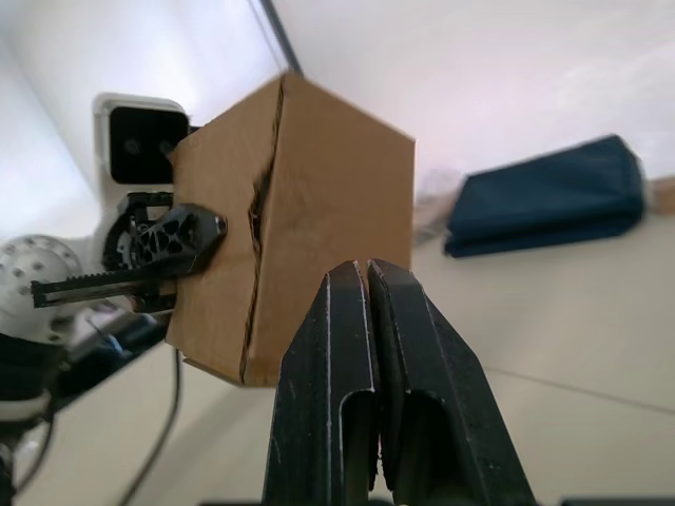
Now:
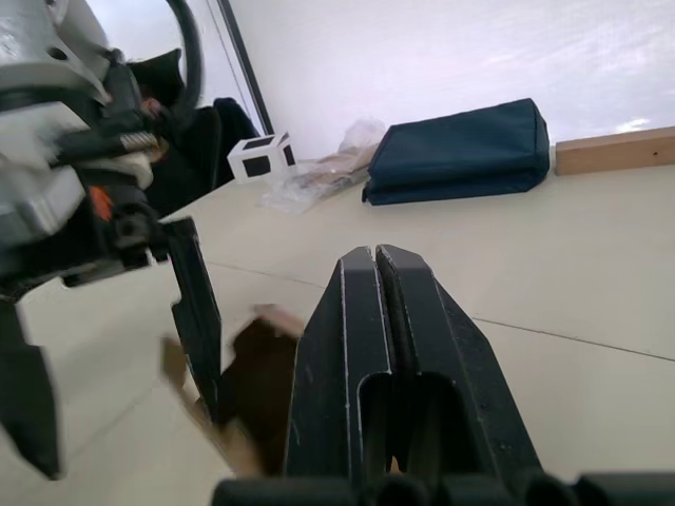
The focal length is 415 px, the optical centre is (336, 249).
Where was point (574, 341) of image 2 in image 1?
out of view
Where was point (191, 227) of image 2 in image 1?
moved
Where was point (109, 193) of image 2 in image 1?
moved
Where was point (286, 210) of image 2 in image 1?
hidden
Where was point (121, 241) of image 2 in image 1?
moved
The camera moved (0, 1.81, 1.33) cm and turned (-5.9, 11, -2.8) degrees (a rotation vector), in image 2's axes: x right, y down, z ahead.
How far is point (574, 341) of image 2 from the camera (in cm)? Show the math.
Same point in image 1: out of view, so can't triangulate
Depth ≈ 27.0 cm
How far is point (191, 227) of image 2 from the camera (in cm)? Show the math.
Same point in image 1: it moved, so can't triangulate
Depth ≈ 17.6 cm
